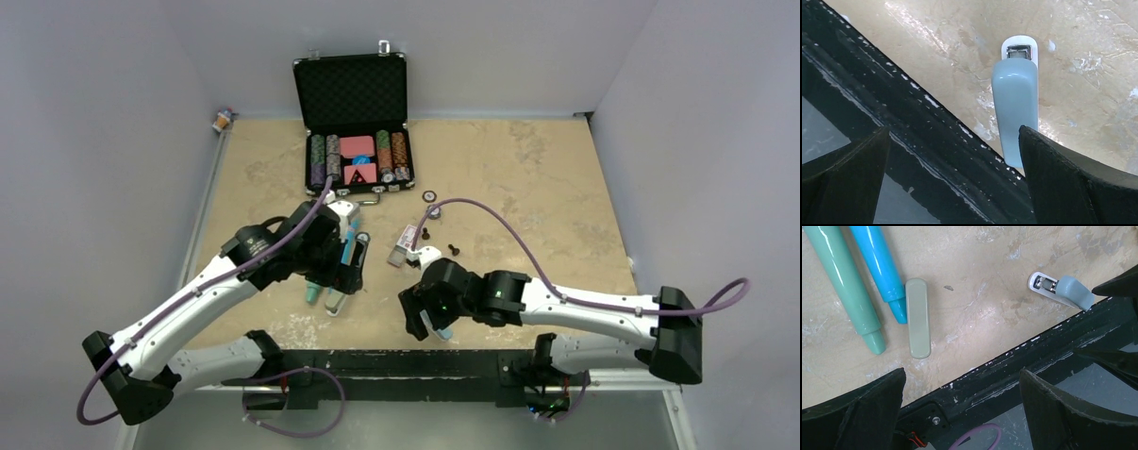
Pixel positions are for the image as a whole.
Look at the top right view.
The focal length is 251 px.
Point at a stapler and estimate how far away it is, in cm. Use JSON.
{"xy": [1016, 107], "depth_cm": 16.0}
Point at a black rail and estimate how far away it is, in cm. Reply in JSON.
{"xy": [879, 92], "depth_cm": 26.7}
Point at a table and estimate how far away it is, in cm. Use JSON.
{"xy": [1109, 75], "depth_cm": 20.1}
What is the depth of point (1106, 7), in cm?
18.7
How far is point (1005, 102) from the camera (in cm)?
15.9
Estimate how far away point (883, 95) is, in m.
0.267
